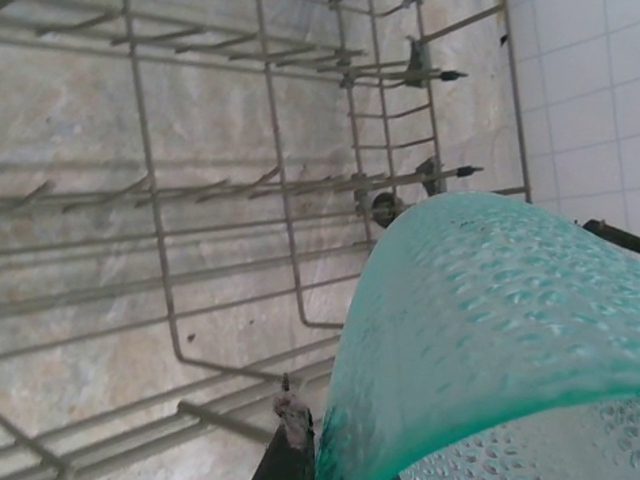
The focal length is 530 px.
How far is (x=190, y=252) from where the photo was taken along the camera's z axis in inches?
15.47

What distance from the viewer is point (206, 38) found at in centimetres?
42.1

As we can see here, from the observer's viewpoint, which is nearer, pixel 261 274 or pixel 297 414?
pixel 297 414

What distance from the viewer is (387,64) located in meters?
0.552

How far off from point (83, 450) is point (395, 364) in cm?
31.3

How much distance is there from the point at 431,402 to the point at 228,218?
1.193ft

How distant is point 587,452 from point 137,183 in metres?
0.320

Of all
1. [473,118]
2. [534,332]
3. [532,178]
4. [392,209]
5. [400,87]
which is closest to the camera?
[534,332]

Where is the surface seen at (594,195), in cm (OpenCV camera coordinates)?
(37.7, -6.0, 72.9)

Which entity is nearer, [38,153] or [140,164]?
[38,153]

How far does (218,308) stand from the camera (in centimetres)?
40.1

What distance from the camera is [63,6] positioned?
344 millimetres

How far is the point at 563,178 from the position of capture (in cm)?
75.9

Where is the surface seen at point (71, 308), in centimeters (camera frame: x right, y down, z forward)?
(-15.7, 4.3, 33.2)

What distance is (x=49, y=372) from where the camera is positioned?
320 mm

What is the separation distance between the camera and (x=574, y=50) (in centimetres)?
74.4

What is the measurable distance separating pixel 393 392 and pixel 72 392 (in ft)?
1.022

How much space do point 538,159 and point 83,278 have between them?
666mm

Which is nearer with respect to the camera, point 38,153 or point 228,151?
point 38,153

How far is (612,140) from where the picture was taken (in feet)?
2.332

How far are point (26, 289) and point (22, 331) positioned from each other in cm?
2.5

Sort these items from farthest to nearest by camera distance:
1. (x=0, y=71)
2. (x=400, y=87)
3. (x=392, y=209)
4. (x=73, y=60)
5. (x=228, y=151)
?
(x=400, y=87) → (x=392, y=209) → (x=228, y=151) → (x=73, y=60) → (x=0, y=71)

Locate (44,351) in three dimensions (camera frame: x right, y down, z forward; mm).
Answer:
(-168, 68, 319)
